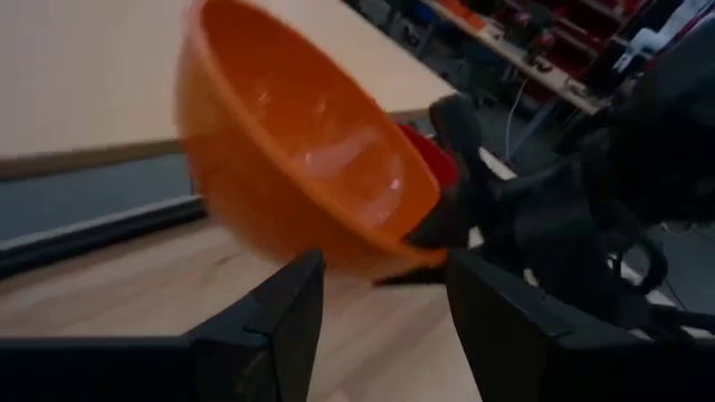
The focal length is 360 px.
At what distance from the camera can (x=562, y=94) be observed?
269.0cm

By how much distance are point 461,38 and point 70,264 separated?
3544 millimetres

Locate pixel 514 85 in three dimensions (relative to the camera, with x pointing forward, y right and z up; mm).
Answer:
(3416, 1463, 1136)

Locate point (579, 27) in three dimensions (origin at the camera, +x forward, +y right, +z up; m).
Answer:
(3.502, 2.142, 1.740)

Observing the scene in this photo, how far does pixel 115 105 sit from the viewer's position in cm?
46.4

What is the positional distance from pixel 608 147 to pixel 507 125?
3.736 meters

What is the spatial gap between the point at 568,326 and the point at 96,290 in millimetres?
402

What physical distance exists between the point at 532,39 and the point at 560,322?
3468mm

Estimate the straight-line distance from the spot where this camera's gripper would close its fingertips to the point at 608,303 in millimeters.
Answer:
117

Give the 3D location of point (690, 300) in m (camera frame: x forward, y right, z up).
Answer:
(2.363, 2.181, -0.632)

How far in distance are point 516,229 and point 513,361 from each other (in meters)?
0.137

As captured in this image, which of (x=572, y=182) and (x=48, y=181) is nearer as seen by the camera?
(x=572, y=182)

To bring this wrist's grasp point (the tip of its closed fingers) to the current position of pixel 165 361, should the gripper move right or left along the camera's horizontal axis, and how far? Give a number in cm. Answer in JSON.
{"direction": "left", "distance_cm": 2.9}

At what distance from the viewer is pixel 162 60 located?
579mm

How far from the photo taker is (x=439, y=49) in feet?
11.091

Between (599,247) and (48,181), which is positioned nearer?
(599,247)

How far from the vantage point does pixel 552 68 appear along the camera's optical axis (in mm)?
2939

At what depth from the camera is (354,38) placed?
3.435ft

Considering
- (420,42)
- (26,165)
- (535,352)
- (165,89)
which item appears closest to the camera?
(535,352)

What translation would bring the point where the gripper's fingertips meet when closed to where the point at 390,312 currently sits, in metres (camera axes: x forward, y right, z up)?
(0.347, 0.028, -0.116)

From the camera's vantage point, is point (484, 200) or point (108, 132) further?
point (108, 132)

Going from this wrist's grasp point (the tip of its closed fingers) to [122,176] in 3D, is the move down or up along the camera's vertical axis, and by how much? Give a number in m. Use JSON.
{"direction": "up", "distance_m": 0.053}

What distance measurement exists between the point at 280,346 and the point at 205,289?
1.183ft

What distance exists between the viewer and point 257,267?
426 millimetres

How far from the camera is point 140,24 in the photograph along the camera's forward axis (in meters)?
0.630

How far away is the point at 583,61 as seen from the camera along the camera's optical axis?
10.691ft

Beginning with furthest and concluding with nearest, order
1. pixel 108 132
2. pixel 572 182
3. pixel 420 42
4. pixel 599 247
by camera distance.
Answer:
1. pixel 420 42
2. pixel 108 132
3. pixel 572 182
4. pixel 599 247
